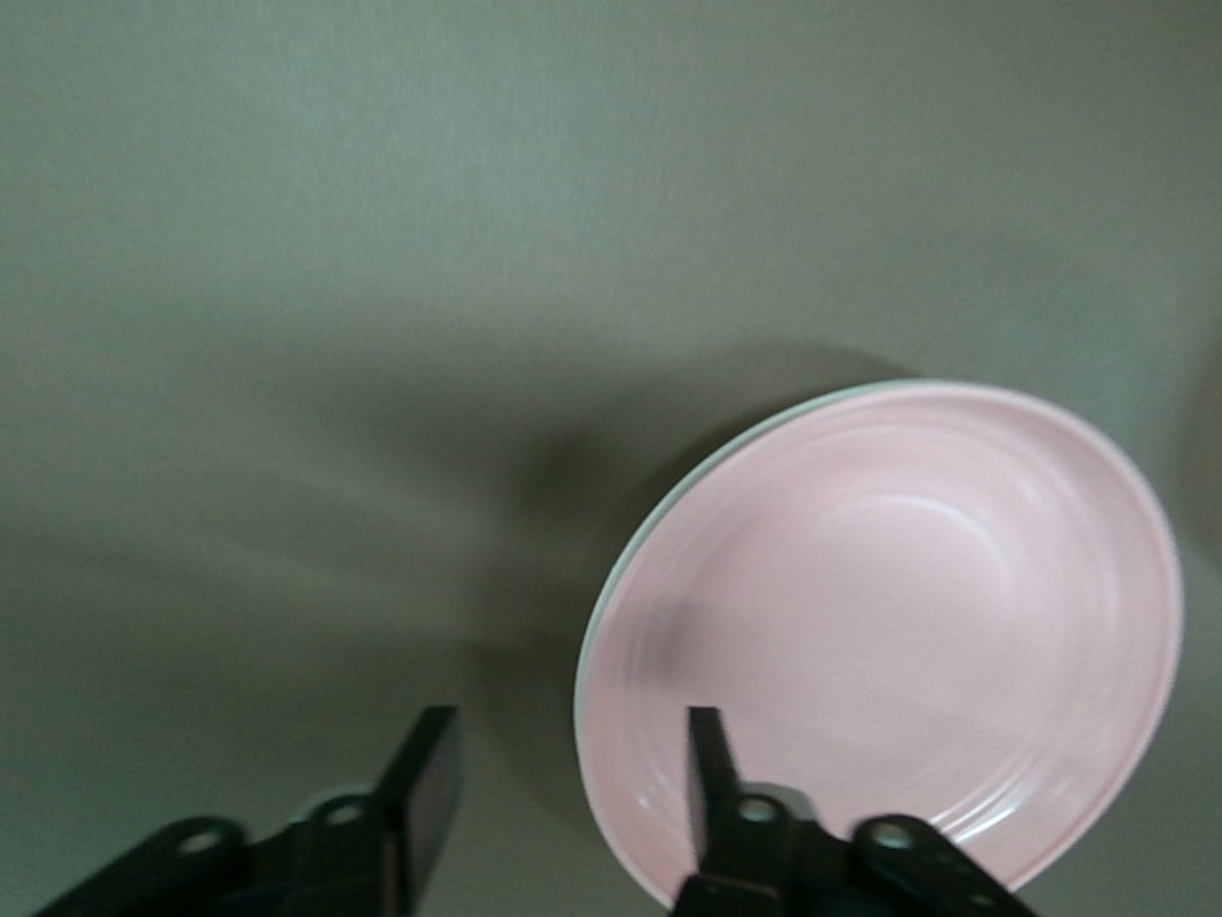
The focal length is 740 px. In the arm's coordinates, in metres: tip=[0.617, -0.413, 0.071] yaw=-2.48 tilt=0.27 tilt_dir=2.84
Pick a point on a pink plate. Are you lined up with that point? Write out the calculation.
Pink plate: pixel (896, 612)
Going straight down, the gripper lands at: (547, 590)
Gap right in the picture ~ 0.117 m
Gap up in the picture ~ -0.015 m
Picture right, in the arm's axes = (cos(yaw), sin(yaw)) = (cos(-2.48), sin(-2.48)) = (-0.789, -0.614)
Picture up, in the arm's axes = (-sin(yaw), cos(yaw)) = (0.614, -0.789)
Move = gap right * picture right + gap up * picture up = 0.117 * (-0.789, -0.614) + (-0.015) * (0.614, -0.789) = (-0.102, -0.060) m
New position = tip + move = (0.617, -0.413) + (-0.102, -0.060) = (0.515, -0.473) m
Length of the move = sqrt((-0.102)**2 + (-0.060)**2) = 0.118 m
Lined up (within 0.02 m)? 0.118 >= 0.02, so no
